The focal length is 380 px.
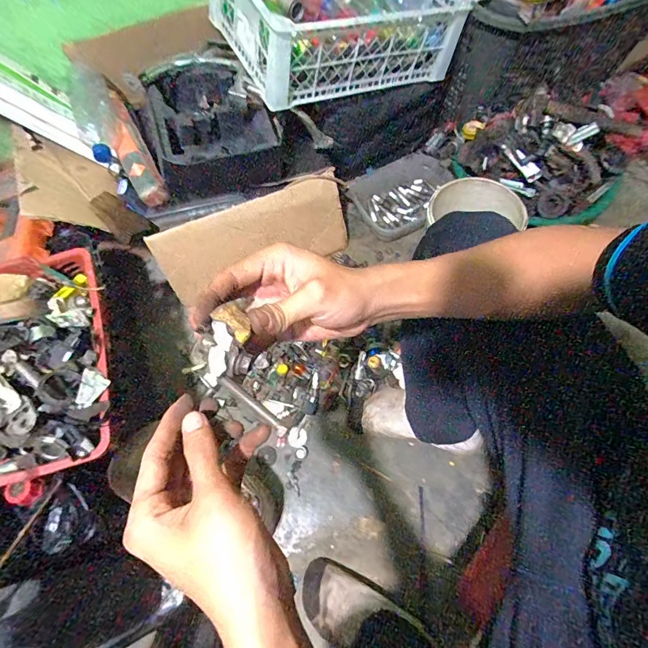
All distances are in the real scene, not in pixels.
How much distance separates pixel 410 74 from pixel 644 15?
0.526 m

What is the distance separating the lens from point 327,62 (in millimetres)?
695

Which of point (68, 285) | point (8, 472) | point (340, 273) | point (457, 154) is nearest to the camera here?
point (340, 273)

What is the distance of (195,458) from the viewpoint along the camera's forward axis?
23.0 centimetres

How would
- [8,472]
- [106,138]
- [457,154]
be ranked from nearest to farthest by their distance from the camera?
[8,472] → [106,138] → [457,154]

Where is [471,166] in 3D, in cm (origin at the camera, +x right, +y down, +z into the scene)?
(33.3, -35.6, 86.3)

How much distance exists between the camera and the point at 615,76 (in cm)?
100.0

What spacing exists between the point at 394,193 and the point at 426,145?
16.4cm

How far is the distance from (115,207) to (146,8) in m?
0.409

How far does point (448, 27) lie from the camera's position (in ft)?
2.473

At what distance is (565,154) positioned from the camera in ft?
2.465

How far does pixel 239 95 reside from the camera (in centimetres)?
71.4

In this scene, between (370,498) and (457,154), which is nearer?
(370,498)

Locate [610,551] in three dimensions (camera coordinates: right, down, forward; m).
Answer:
(0.280, 0.222, 0.374)

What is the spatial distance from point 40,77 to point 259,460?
873 mm

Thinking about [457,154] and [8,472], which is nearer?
[8,472]

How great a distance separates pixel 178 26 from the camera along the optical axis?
80.2 centimetres

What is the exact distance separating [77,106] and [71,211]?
225mm

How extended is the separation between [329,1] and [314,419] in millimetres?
842

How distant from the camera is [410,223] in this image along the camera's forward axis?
923 mm

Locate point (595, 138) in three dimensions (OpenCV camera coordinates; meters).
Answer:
(0.544, -0.372, 0.767)

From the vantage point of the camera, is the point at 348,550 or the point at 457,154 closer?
the point at 348,550

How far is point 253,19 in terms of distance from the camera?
26.85 inches
